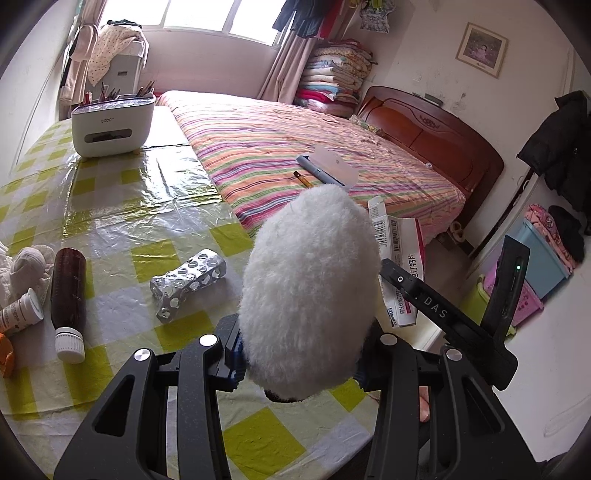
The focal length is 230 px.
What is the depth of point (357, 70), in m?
2.081
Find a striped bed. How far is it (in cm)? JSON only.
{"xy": [296, 148], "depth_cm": 65.2}
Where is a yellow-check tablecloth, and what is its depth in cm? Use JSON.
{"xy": [111, 207], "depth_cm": 25.7}
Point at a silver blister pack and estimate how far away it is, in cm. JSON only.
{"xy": [188, 281], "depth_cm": 20.5}
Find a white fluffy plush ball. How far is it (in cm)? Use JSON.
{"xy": [310, 288], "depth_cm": 7.4}
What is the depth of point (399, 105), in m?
1.938
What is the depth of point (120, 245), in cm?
22.1
